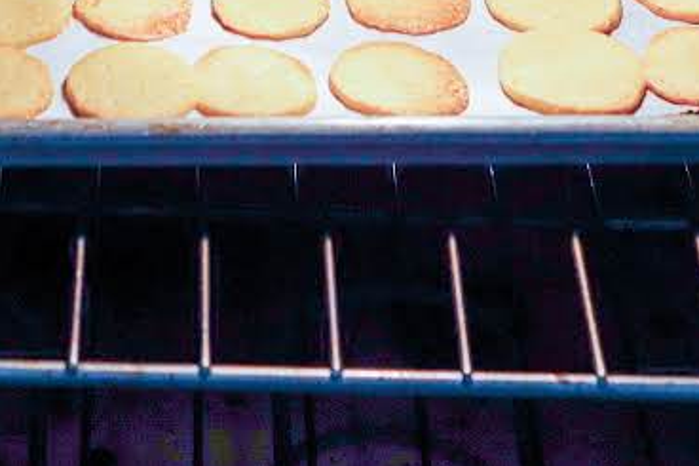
(1) Please tell me the depth of the metal bar @ [458, 303] as seen from the camera.
Solution: 52.0 cm
(2) How wide should I open the fingers to get around the metal bar @ [458, 303]?
Solution: 0.3 cm
